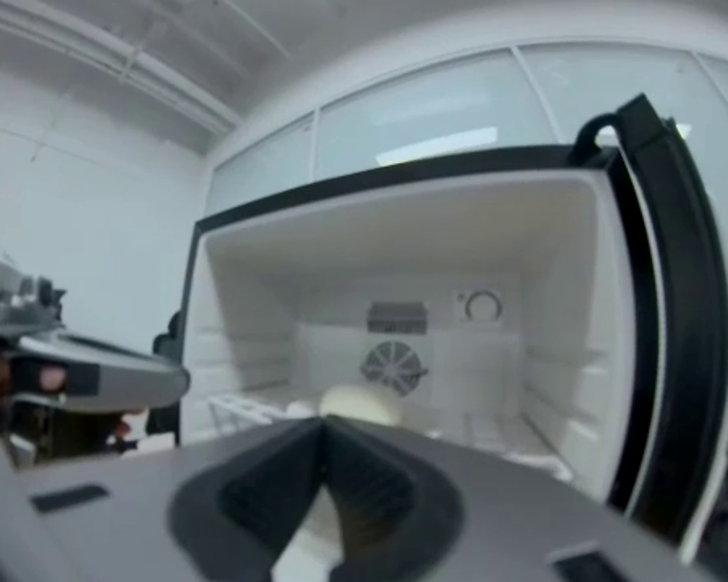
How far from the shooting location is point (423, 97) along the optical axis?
0.97m

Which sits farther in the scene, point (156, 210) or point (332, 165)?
point (156, 210)

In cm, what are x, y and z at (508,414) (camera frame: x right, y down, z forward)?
(18.7, 15.2, 27.2)

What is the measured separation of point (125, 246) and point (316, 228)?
5.884 feet

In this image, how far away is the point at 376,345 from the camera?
0.35m

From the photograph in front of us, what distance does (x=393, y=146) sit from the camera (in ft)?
3.24

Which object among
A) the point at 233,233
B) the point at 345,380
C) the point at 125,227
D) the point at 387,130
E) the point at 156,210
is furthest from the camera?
the point at 156,210

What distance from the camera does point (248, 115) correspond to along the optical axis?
1.62m

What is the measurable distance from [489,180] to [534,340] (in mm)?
185

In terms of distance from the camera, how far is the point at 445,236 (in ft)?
0.72

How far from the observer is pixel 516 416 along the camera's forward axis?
0.26 m

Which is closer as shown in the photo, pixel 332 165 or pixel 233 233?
pixel 233 233

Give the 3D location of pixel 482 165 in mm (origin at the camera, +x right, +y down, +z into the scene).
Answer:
(79, -80, 145)

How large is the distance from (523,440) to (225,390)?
32.8 cm

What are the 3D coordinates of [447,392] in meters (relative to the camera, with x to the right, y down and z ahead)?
(0.113, 0.132, 0.308)

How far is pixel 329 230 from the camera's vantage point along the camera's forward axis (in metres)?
0.22

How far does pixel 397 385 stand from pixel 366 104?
1.34 m

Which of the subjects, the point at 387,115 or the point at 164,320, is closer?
the point at 387,115

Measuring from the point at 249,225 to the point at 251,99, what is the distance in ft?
7.63

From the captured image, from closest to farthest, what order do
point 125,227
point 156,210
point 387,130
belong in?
1. point 387,130
2. point 125,227
3. point 156,210

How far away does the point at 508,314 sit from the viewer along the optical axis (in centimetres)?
30.0

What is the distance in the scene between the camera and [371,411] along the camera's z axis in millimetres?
195

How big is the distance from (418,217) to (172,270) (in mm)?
1902
